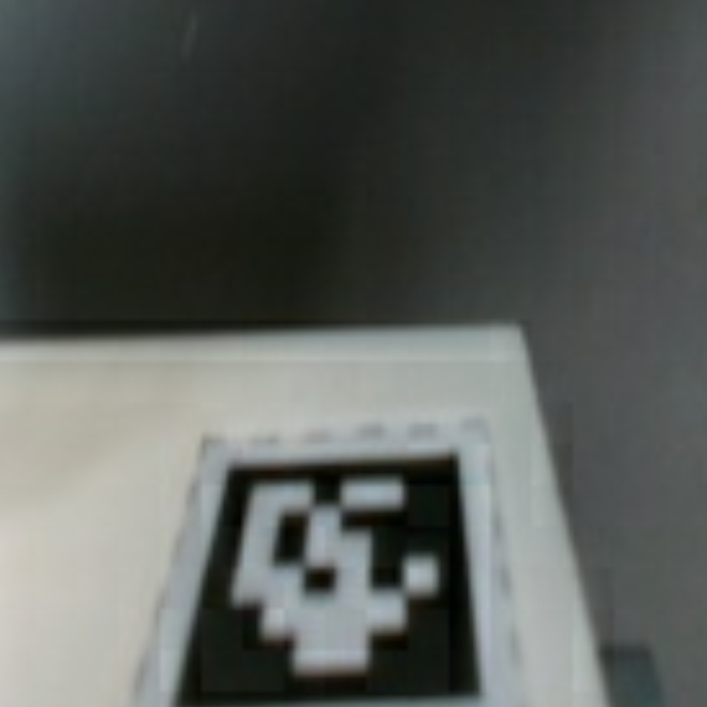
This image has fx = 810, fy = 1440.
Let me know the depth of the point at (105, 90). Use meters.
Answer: 0.117 m
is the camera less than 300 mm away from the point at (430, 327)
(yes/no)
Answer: Yes
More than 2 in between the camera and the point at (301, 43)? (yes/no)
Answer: Yes
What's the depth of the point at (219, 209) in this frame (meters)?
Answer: 0.121 m
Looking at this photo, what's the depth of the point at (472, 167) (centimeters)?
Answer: 11.9 cm
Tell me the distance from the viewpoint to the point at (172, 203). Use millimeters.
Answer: 121 mm
